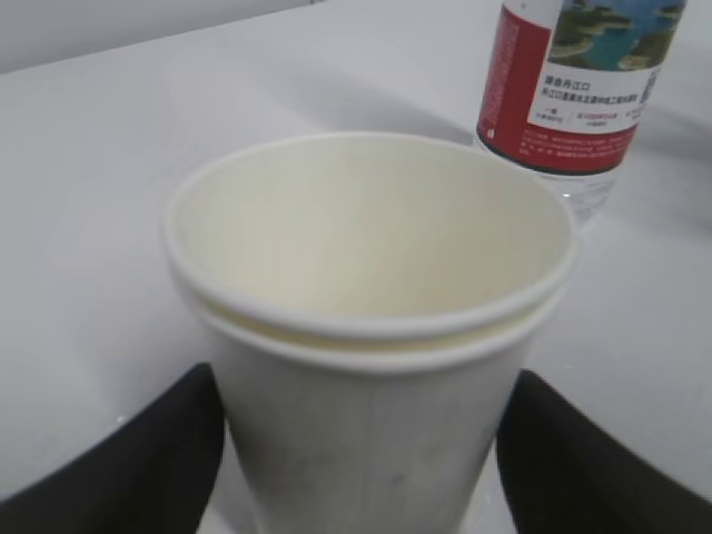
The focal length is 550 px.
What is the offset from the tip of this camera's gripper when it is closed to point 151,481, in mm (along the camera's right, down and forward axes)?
(-33, 3, -38)

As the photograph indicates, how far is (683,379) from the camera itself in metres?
0.18

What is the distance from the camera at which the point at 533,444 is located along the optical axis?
0.10 m

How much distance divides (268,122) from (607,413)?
226 mm

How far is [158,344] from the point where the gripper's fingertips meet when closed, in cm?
9.3

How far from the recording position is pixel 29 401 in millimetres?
165

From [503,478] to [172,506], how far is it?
0.07 metres

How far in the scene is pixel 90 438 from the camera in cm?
15.6

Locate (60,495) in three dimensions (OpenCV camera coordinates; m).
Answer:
(-0.038, 0.032, 0.071)

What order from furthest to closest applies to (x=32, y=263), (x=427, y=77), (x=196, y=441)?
1. (x=427, y=77)
2. (x=32, y=263)
3. (x=196, y=441)

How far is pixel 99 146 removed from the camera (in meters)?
0.28

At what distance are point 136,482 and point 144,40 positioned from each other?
408mm

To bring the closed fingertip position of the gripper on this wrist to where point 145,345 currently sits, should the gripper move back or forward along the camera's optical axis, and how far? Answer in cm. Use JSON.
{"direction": "forward", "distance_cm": 6.2}

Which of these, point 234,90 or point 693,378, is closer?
point 693,378

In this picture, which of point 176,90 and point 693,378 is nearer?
point 693,378

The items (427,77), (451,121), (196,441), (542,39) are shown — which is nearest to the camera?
(196,441)

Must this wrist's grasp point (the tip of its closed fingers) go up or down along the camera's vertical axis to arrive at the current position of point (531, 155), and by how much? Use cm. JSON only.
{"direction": "up", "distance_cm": 6.6}

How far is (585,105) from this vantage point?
18.1 cm

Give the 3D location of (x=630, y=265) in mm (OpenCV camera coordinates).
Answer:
(113, 7, 228)

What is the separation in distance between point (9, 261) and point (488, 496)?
18.9cm

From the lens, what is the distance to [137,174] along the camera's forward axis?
26.3cm

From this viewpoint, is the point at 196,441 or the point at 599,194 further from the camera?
the point at 599,194

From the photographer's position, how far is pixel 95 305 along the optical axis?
0.643 ft

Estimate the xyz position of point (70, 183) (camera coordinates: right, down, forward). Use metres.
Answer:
(-0.132, -0.030, 0.255)

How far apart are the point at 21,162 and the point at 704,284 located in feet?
1.01

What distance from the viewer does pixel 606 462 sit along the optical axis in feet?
0.27

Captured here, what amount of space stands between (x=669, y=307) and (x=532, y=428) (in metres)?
0.14
